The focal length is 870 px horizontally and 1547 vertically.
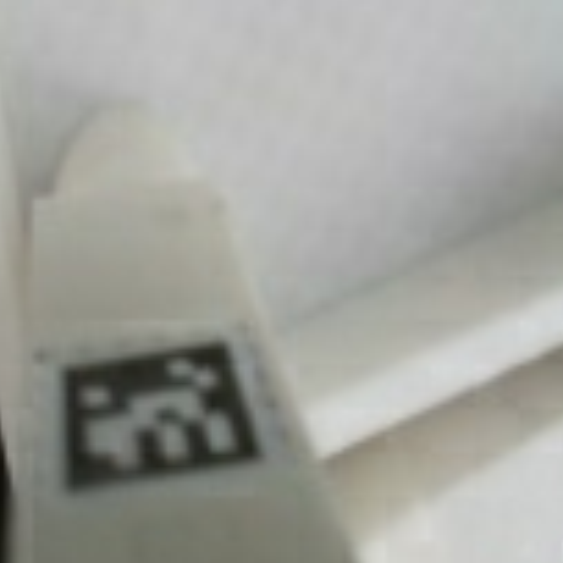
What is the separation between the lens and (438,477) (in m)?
0.17

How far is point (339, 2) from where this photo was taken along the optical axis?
18.0 cm

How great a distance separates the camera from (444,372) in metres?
0.17

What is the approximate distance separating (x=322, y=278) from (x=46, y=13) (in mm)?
65

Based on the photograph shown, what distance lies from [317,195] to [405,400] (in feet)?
0.10

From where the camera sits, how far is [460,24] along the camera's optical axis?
0.18 metres

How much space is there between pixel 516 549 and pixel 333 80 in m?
0.07

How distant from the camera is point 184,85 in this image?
0.18 metres

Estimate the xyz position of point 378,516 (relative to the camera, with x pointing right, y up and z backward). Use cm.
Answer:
(1.9, -2.6, -17.2)

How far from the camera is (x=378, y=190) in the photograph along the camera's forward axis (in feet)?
0.62

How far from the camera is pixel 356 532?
17.2cm

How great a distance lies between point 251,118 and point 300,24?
15 millimetres

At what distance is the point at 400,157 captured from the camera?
18.8 cm

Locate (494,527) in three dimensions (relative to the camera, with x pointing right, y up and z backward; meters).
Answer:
(0.042, -0.028, -0.177)

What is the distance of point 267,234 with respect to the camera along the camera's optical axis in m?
0.19

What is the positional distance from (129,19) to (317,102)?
0.130 feet

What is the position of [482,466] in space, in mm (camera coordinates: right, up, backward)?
(40, -21, -175)

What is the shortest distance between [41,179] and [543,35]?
0.11 metres
